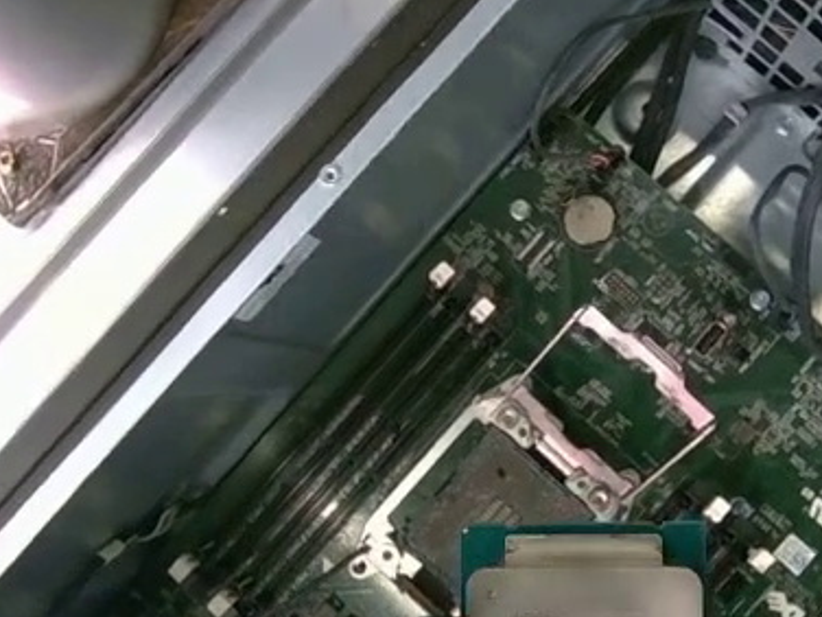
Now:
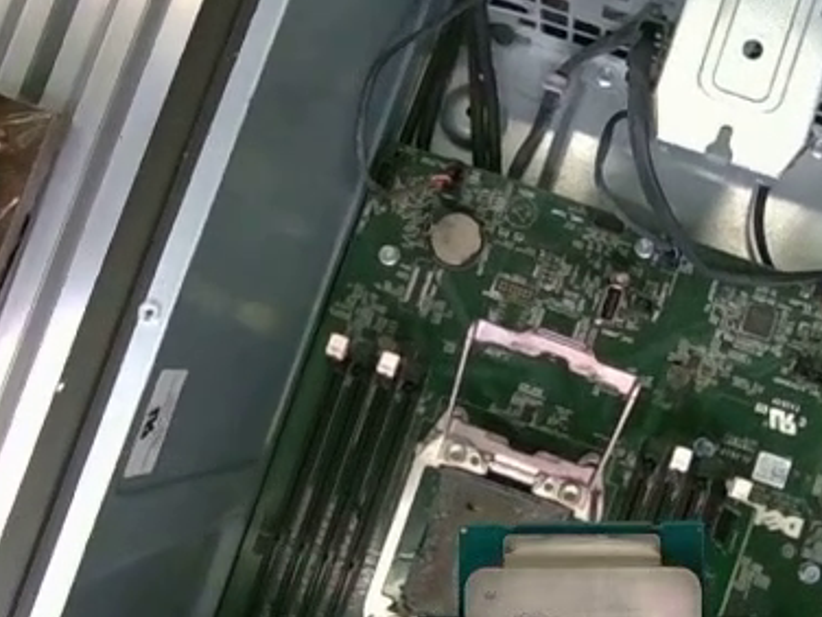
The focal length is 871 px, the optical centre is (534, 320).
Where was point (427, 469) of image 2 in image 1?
[475, 422]
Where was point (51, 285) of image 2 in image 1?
[193, 111]
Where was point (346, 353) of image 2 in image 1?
[446, 284]
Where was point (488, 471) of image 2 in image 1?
[532, 447]
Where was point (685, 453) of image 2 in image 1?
[723, 506]
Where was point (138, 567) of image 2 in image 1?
[196, 403]
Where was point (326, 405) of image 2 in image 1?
[406, 325]
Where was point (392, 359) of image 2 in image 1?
[487, 307]
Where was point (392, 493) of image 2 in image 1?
[434, 430]
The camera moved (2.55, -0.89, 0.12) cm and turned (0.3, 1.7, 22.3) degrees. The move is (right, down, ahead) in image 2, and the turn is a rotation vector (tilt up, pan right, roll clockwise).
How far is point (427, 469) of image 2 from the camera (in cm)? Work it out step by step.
Same point in image 1: (475, 422)
Lens distortion: small
Without the rotation = (475, 422) rotated by (-0.3, -1.7, -22.3) degrees = (494, 446)
Disparity in x = 494 − 427 = 67 px
Pixels from centre = 494 − 534 = -40 px
Depth = (focal length × move right − pixels from centre × move ahead) ÷ disparity = (871 × 2.55 − (-40) × 0.12) ÷ 67 = (2221.05 − (-4.8)) ÷ 67 = 2225.85 ÷ 67 = 33.2 cm
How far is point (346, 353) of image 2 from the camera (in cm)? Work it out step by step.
Same point in image 1: (446, 284)
Lens distortion: small
Without the rotation = (446, 284) rotated by (-0.3, -1.7, -22.3) degrees = (414, 330)
Disparity in x = 414 − 346 = 68 px
Pixels from centre = 414 − 534 = -120 px
Depth = (focal length × move right − pixels from centre × move ahead) ÷ disparity = (871 × 2.55 − (-120) × 0.12) ÷ 68 = (2221.05 − (-14.4)) ÷ 68 = 2235.45 ÷ 68 = 32.9 cm
